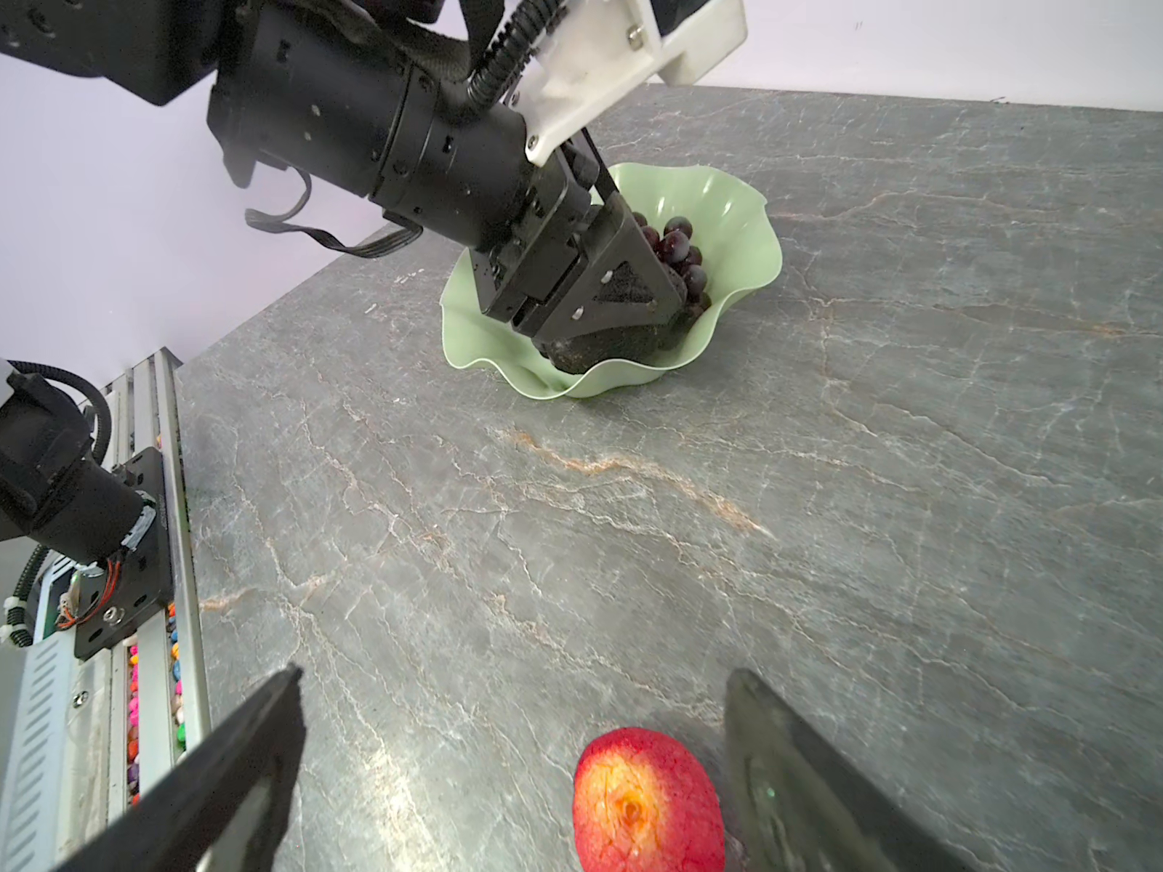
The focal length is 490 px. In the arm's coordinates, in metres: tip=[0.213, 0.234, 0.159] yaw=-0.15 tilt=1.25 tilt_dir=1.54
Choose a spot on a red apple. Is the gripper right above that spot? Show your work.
Red apple: pixel (646, 812)
Going straight down, the gripper lands at: (605, 790)
Offset right in the picture: about 0.012 m
Offset up in the picture: about -0.007 m
Picture right, in the arm's axes = (cos(yaw), sin(yaw)) = (cos(-0.15), sin(-0.15)) = (0.989, -0.149)
Picture up, in the arm's axes = (-sin(yaw), cos(yaw)) = (0.149, 0.989)
Move = offset right * picture right + offset up * picture up = 0.012 * (0.989, -0.149) + (-0.007) * (0.149, 0.989) = (0.011, -0.009) m
New position = tip + move = (0.213, 0.234) + (0.011, -0.009) = (0.224, 0.225) m
Length of the move = sqrt(0.011^2 + (-0.009)^2) = 0.014 m
Lined up (within 0.02 m)? 0.014 < 0.02, so yes
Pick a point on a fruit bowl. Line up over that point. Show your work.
Fruit bowl: pixel (666, 192)
Going straight down, the gripper lands at: (605, 790)
Offset right in the picture: about 0.100 m
Offset up in the picture: about 0.346 m
Picture right, in the arm's axes = (cos(yaw), sin(yaw)) = (cos(-0.15), sin(-0.15)) = (0.989, -0.149)
Picture up, in the arm's axes = (-sin(yaw), cos(yaw)) = (0.149, 0.989)
Move = offset right * picture right + offset up * picture up = 0.100 * (0.989, -0.149) + 0.346 * (0.149, 0.989) = (0.150, 0.327) m
New position = tip + move = (0.213, 0.234) + (0.150, 0.327) = (0.363, 0.561) m
Length of the move = sqrt(0.150^2 + 0.327^2) = 0.360 m
Lined up to begin with (within 0.02 m)? 0.360 >= 0.02, so no
